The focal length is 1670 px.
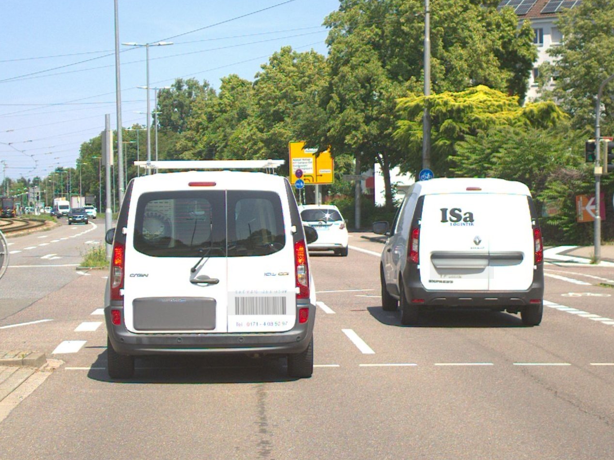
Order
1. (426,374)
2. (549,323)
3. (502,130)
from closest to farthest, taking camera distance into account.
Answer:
1. (426,374)
2. (549,323)
3. (502,130)

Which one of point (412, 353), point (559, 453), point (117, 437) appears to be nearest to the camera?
point (559, 453)

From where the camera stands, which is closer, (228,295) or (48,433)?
(48,433)

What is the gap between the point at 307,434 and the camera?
1084 centimetres

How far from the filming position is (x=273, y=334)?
1325 centimetres

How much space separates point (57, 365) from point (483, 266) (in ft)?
19.3

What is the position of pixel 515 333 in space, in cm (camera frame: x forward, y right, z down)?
(1888, 235, 116)

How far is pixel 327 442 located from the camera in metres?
10.5

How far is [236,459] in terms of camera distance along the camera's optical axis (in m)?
9.82

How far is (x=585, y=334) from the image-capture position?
18875 mm

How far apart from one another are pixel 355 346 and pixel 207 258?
14.1 ft

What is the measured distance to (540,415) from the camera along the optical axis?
11717 mm

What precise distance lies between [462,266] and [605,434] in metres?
8.46

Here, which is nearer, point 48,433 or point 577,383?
point 48,433

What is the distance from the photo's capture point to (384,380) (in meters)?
14.0

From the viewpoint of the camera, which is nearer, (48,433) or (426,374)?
(48,433)

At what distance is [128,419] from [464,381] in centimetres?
343

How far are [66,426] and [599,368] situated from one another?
5.80 metres

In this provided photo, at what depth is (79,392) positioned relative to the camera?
13.0 m

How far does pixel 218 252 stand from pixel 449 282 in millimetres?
6564

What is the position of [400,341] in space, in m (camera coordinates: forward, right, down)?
(17.76, 0.99, 1.18)

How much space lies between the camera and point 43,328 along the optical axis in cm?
1994

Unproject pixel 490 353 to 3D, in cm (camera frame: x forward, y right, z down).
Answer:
(1636, 179, 120)
